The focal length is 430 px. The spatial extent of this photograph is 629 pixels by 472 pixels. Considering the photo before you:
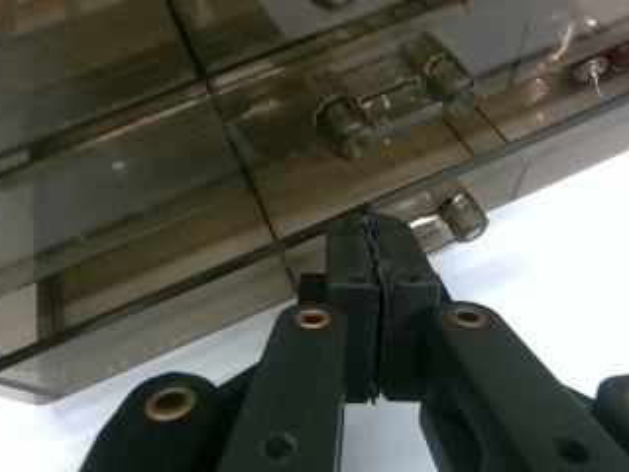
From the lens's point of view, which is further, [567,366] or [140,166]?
[567,366]

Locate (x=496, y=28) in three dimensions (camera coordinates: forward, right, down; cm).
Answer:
(9.4, 4.0, -4.6)

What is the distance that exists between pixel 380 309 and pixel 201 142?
4.9cm

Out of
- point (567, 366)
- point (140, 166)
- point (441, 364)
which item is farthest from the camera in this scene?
point (567, 366)

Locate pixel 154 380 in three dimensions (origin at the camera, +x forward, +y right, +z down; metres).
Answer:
(0.060, -0.023, 0.020)

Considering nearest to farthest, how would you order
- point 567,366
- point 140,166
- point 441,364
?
point 441,364 < point 140,166 < point 567,366

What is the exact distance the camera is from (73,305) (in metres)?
0.135

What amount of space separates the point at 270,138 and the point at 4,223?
55 millimetres

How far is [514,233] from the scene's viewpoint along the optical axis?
13.1 centimetres

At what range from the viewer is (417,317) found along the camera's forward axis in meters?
0.074

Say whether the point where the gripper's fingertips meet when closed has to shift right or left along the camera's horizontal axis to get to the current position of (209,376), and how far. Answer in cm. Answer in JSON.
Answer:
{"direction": "left", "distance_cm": 4.0}

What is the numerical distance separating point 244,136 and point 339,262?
0.111 ft

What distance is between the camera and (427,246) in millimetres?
113

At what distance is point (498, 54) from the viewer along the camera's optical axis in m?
0.100

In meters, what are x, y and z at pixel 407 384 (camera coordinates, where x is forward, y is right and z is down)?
(0.078, 0.017, 0.027)

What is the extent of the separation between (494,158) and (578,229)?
0.176 ft

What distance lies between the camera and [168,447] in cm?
5.0

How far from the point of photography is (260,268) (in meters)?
0.098

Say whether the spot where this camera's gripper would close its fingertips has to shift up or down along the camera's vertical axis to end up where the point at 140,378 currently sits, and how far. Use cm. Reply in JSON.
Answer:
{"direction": "down", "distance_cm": 2.9}

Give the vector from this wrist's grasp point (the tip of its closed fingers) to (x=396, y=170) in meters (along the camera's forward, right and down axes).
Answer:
(0.027, 0.015, -0.029)

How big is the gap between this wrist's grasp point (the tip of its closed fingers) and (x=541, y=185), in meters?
0.067

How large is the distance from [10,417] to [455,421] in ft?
0.418

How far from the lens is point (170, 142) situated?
8.5 centimetres

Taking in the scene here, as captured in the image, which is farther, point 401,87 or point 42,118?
point 401,87

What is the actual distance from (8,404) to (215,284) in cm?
8.4

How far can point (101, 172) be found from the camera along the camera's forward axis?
8.4 cm

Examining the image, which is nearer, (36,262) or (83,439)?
(36,262)
